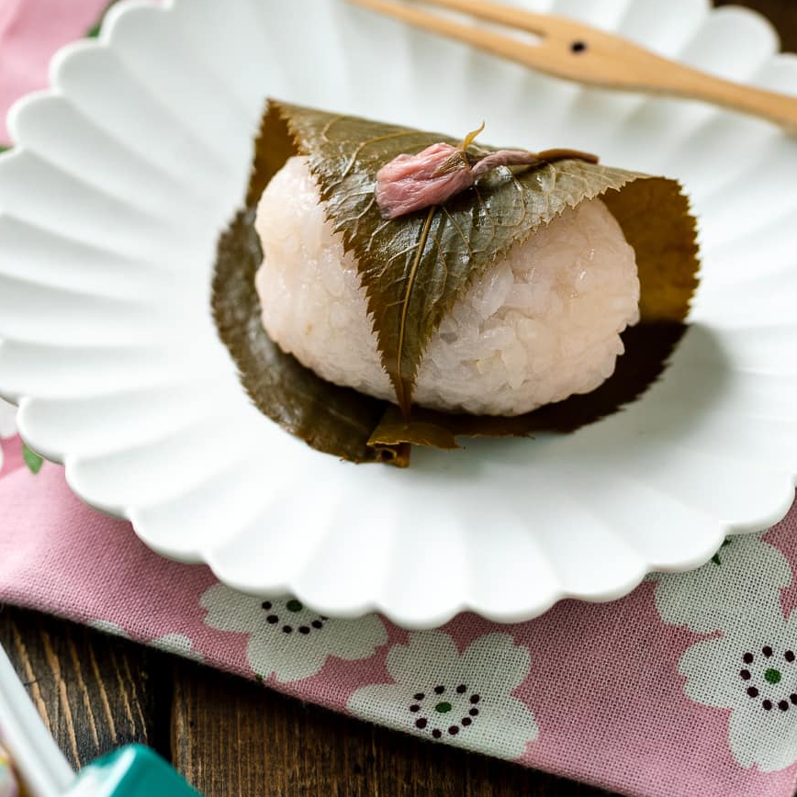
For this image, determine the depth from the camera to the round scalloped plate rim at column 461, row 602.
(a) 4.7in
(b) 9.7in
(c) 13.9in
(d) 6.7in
c
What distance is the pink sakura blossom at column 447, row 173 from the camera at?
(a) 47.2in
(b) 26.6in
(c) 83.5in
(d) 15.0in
d
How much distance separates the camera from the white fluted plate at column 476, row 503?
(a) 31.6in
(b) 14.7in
b
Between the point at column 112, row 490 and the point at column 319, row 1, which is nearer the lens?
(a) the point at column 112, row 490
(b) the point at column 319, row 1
a
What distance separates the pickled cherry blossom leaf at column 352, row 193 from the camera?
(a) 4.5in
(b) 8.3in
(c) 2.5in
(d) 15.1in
d
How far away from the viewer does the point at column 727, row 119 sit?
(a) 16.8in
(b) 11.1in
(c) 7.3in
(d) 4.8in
a
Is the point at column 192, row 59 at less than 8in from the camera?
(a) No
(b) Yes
a
